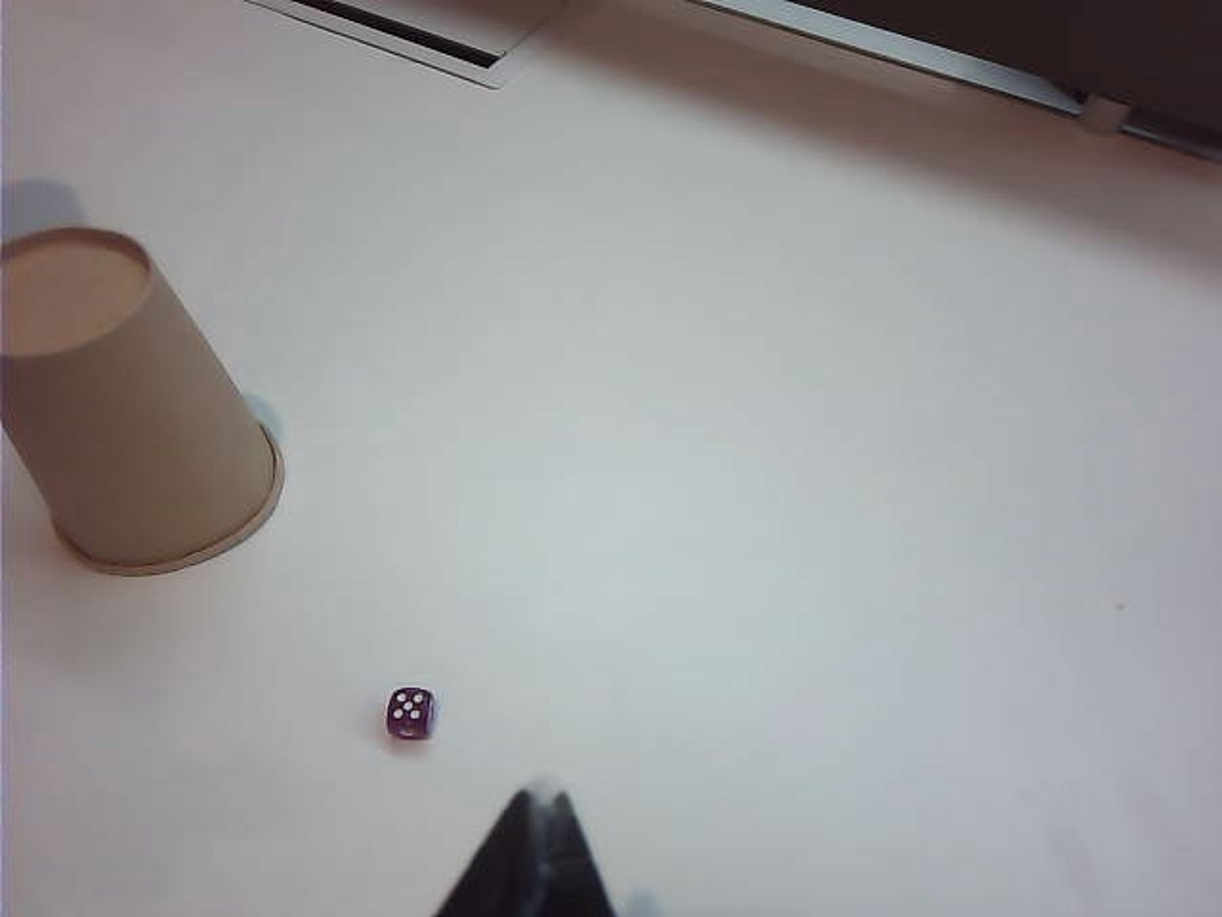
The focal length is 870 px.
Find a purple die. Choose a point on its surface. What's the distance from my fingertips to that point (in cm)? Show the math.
Where the fingertips would meet: at (540, 794), depth ~ 9.6 cm
Purple die: at (407, 711), depth ~ 25.9 cm
Forward = object depth - fingertip depth = 25.9 - 9.6 = 16.3 cm
Right of the fingertips ~ -5.5 cm
Down from the fingertips ~ 3.9 cm
Total distance = sqrt(forward**2 + right**2 + down**2) = sqrt(16.3**2 + (-5.5)**2 + 3.9**2) = 17.6 cm
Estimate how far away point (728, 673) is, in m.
0.285
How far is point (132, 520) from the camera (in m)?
0.276
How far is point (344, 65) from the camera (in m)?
0.486
